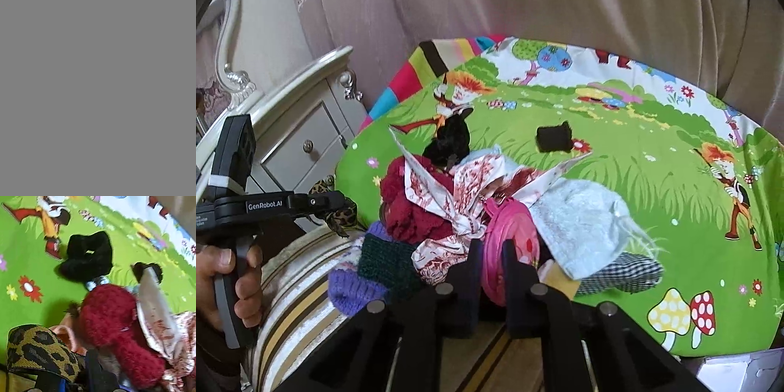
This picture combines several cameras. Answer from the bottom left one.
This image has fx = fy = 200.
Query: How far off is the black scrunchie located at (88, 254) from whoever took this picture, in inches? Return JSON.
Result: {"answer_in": 10.3}
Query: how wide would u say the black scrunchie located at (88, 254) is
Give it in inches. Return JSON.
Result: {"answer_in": 2.7}
